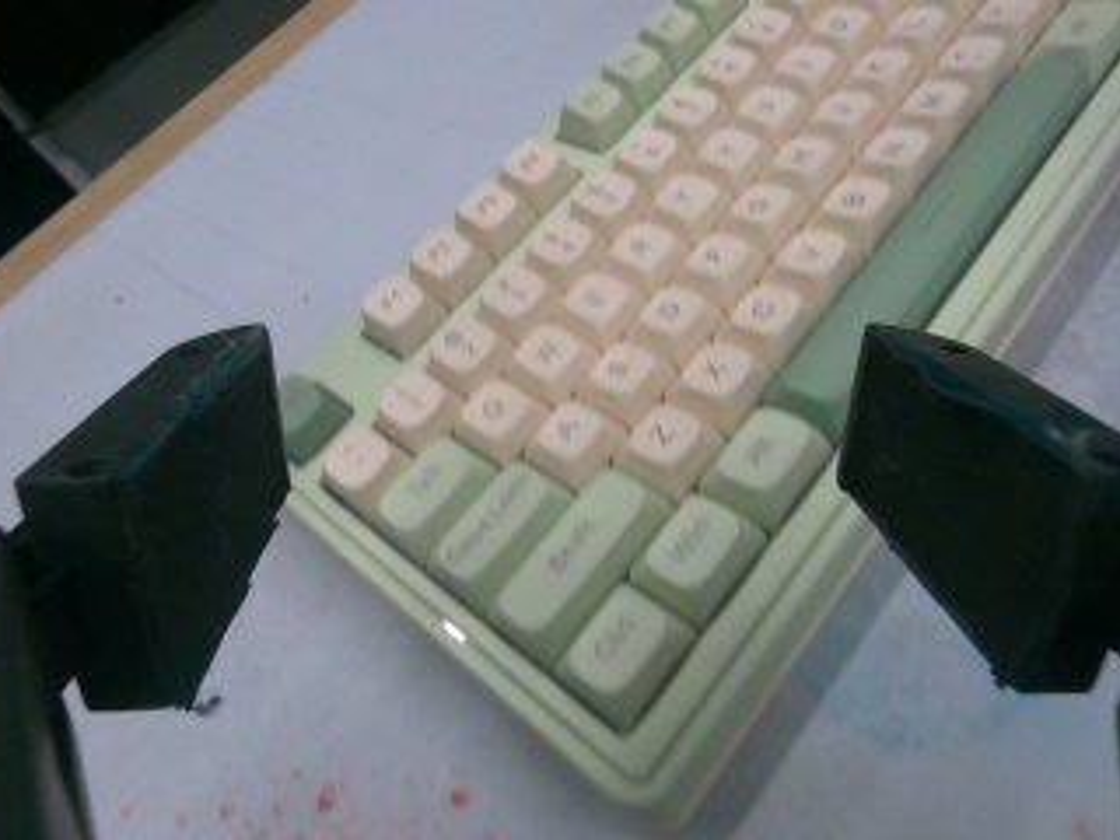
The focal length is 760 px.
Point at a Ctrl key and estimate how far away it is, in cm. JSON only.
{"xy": [624, 656], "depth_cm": 13.6}
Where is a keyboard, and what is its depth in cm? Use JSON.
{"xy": [827, 166], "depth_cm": 18.8}
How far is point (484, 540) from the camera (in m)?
0.158
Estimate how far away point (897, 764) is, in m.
0.137
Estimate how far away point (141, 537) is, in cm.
7.1
